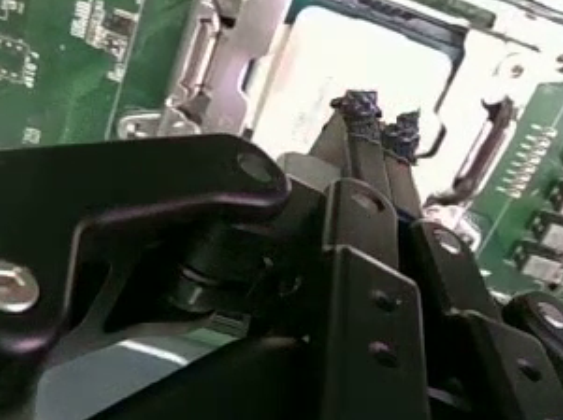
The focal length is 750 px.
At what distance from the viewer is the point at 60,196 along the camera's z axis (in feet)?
0.286

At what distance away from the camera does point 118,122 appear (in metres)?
0.192

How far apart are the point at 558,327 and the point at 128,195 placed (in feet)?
0.226

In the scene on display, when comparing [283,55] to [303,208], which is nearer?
[303,208]

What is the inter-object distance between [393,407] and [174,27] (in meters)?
0.128

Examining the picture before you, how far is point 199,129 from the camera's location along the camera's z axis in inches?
7.32

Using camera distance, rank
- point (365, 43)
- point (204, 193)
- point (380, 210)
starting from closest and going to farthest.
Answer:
point (204, 193), point (380, 210), point (365, 43)

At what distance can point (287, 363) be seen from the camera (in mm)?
85

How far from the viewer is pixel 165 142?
107 millimetres

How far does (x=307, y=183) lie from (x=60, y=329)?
0.063m

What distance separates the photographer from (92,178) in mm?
93

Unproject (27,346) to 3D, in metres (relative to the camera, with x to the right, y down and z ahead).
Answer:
(-0.023, 0.013, 0.069)

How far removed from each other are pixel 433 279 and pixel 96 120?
113mm

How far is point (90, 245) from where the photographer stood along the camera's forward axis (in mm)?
88

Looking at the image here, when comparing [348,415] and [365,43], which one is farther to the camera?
[365,43]

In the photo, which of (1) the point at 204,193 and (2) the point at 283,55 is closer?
(1) the point at 204,193

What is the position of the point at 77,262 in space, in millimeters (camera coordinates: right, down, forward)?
(-23, 6, 86)

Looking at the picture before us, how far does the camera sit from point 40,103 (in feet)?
0.627

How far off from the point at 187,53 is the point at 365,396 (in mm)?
121

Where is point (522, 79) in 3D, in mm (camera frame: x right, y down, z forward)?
(58, -32, 176)

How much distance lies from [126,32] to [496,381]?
0.420ft

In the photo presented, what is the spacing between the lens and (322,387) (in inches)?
2.94

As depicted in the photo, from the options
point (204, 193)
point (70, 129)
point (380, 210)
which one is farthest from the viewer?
point (70, 129)
